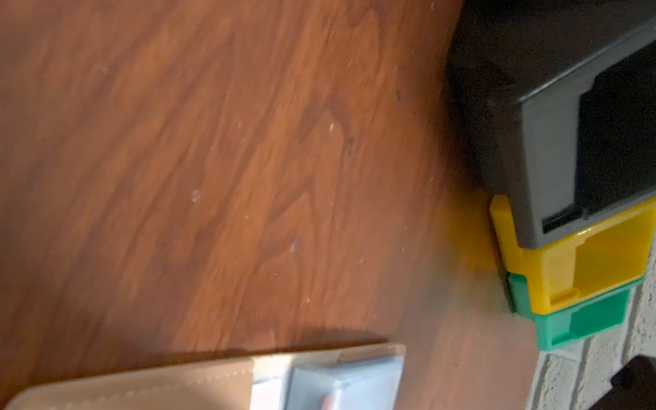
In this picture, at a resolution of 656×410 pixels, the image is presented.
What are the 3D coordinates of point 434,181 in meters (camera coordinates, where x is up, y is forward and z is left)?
(0.008, 0.197, -0.044)

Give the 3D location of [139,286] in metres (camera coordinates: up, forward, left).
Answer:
(-0.014, 0.073, 0.036)

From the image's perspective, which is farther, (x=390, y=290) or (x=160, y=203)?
(x=390, y=290)

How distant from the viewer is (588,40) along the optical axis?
6.30 inches

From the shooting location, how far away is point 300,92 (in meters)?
0.111

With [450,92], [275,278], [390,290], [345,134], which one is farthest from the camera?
[450,92]

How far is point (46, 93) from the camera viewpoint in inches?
2.26

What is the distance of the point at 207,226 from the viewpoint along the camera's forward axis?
87mm

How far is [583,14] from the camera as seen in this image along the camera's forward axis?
0.549 feet

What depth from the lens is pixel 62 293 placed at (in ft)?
0.197

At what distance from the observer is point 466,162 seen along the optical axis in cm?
23.1

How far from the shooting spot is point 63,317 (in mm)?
60

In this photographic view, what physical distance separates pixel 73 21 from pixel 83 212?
2.8 cm

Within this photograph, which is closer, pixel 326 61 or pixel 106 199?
pixel 106 199

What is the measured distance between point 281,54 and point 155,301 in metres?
0.062

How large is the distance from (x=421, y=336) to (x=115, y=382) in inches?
6.78

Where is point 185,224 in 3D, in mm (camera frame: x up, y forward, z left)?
(-4, 81, 30)

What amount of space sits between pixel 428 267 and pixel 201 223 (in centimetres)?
14.4

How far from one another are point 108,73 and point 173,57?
0.014 m

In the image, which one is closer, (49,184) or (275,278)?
(49,184)

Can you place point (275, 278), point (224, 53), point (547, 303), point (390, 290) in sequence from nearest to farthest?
point (224, 53)
point (275, 278)
point (390, 290)
point (547, 303)

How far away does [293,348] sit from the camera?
11.8 cm

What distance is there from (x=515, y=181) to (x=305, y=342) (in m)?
0.123
